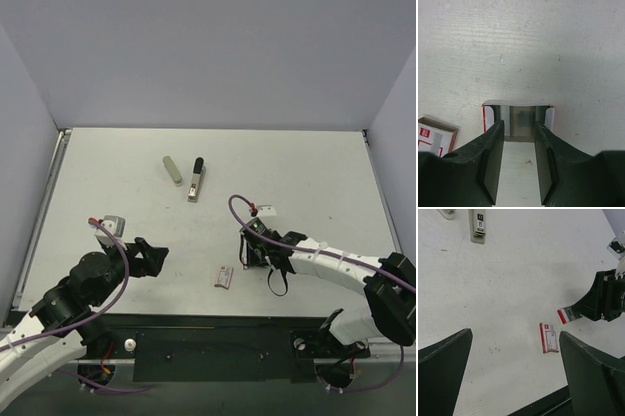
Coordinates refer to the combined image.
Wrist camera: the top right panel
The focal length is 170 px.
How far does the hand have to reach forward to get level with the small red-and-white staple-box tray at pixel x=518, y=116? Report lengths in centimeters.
1.6
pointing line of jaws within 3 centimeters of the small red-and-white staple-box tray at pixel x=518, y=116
yes
